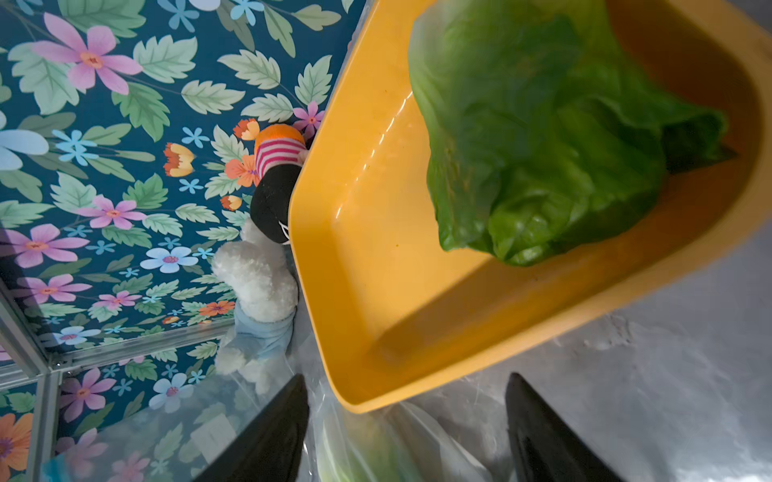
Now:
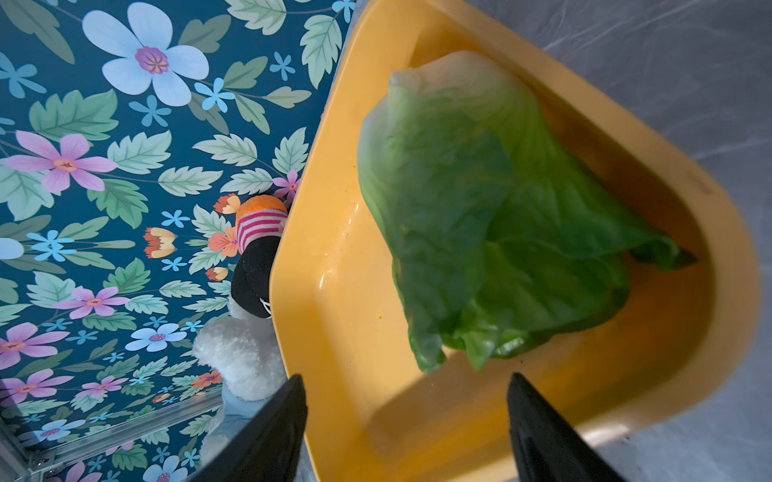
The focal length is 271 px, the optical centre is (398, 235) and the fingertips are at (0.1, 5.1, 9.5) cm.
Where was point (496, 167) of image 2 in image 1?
[568, 40]
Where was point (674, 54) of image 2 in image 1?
out of view
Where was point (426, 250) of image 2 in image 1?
[488, 119]
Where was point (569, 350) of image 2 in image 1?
[583, 265]
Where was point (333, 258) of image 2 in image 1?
[351, 190]
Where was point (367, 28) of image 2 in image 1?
out of view
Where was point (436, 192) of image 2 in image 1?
[504, 63]
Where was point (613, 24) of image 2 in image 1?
out of view
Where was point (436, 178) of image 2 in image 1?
[503, 54]
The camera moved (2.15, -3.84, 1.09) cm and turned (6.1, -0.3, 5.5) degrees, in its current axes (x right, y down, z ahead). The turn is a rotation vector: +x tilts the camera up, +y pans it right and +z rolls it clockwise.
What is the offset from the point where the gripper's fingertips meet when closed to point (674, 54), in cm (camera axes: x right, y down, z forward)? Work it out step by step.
Same point in image 1: out of view, so can't triangulate
Estimated depth ≈ 12.2 cm
Right of the camera ≈ 12.5 cm
Down from the camera ≈ -7.7 cm
Offset = (right, down, depth) - fingertips = (12.5, -7.7, 12.2) - (0.1, 5.1, 9.5) = (12.4, -12.8, 2.7) cm
Between the fingers? no
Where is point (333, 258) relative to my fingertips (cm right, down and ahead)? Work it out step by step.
Same point in image 1: (351, 190)
Lens distortion: small, but non-square pixels can throw off triangulation
Estimated depth ≈ 33.7 cm
Right of the camera ≈ -8.1 cm
Down from the camera ≈ 2.7 cm
Offset = (right, down, depth) - fingertips = (-8.1, 2.7, 33.7) - (0.1, 5.1, 9.5) = (-8.2, -2.4, 24.2) cm
Between the fingers? no
